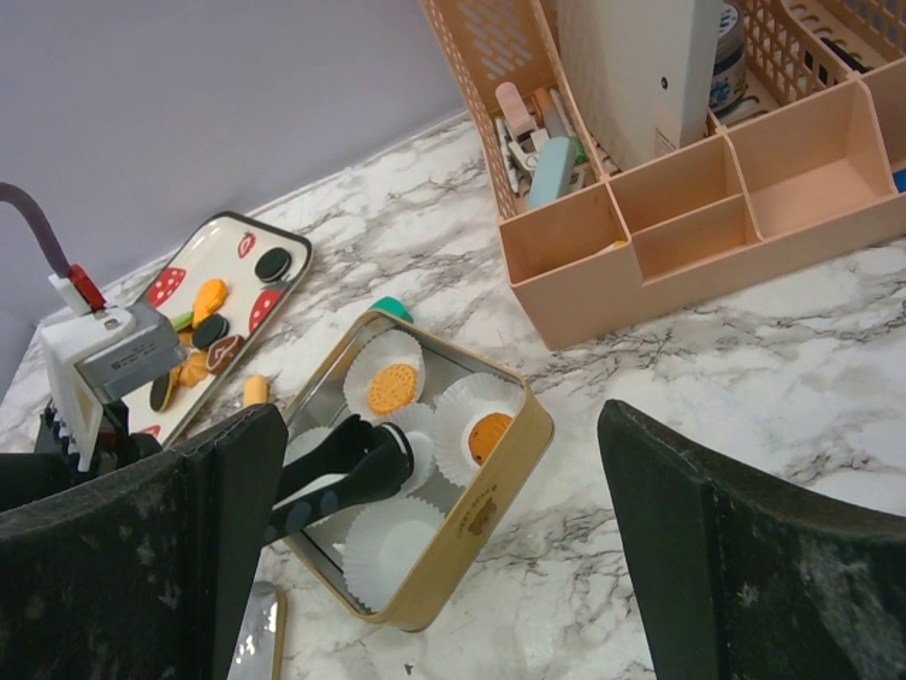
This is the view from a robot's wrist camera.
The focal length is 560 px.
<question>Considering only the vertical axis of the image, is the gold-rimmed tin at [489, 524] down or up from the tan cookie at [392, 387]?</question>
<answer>down</answer>
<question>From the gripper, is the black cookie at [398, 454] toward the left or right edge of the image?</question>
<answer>left</answer>
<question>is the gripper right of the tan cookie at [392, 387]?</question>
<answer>yes</answer>
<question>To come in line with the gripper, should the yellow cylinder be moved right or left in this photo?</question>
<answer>right</answer>
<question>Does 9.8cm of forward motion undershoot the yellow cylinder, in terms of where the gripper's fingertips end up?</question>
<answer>yes</answer>
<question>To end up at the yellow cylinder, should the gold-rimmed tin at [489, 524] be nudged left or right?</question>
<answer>left</answer>
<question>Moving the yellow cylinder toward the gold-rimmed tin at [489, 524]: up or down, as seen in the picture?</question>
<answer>down</answer>
